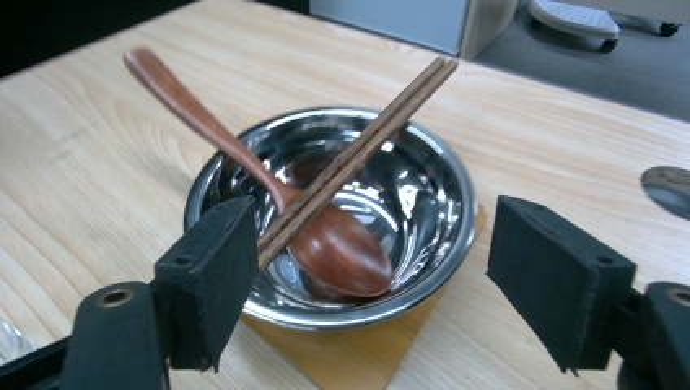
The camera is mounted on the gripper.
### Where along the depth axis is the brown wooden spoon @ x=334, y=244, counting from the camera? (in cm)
17.2

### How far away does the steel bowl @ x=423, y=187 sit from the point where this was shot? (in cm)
18.8

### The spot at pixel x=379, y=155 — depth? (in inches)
8.1

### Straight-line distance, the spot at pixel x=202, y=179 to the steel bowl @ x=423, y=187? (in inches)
4.5

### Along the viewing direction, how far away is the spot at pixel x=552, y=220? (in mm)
81

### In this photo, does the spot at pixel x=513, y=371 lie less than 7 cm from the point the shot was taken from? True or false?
False

